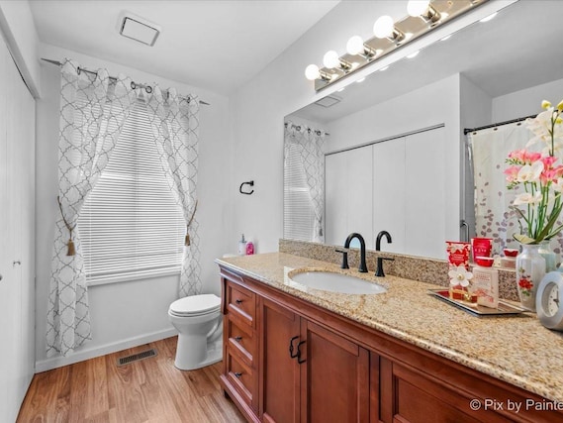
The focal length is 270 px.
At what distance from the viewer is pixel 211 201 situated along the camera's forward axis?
286 centimetres

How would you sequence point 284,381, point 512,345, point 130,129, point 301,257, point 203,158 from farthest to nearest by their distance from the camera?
point 203,158 → point 130,129 → point 301,257 → point 284,381 → point 512,345

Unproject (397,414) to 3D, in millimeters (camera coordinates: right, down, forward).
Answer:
(333, 589, 789)

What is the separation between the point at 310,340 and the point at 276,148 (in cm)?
162

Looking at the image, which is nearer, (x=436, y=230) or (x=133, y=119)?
(x=436, y=230)

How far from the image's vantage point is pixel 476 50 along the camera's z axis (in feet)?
3.90

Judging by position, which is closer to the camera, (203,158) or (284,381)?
(284,381)

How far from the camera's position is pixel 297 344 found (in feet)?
3.80

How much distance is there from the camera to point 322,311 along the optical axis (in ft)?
3.39

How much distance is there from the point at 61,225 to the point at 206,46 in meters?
1.86

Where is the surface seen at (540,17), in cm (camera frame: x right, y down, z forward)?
(96, -72, 103)

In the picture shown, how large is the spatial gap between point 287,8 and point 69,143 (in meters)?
1.95

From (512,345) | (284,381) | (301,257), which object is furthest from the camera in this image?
(301,257)

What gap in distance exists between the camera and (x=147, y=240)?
8.19 ft

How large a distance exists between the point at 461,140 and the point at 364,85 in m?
0.66

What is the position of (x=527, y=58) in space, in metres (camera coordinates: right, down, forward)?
(0.93, -0.58, 1.05)

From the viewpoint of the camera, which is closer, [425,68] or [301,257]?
[425,68]

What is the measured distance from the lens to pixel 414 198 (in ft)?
4.49

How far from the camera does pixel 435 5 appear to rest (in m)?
1.27

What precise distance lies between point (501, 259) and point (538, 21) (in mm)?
900

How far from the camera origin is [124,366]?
2.08 meters

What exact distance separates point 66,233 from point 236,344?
166cm

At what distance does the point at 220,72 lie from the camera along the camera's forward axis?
2.53 meters
